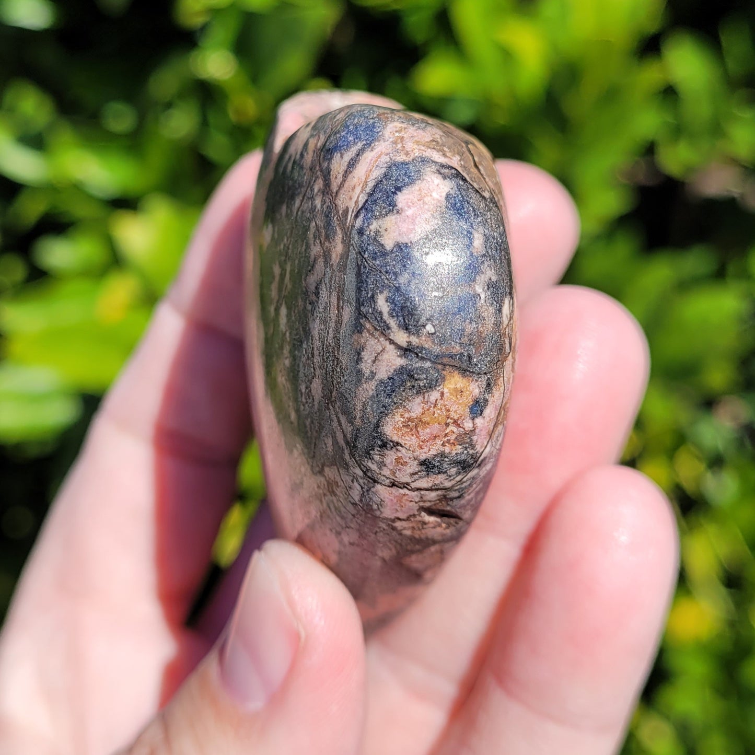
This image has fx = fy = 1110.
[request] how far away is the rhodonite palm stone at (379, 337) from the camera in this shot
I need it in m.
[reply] 0.109
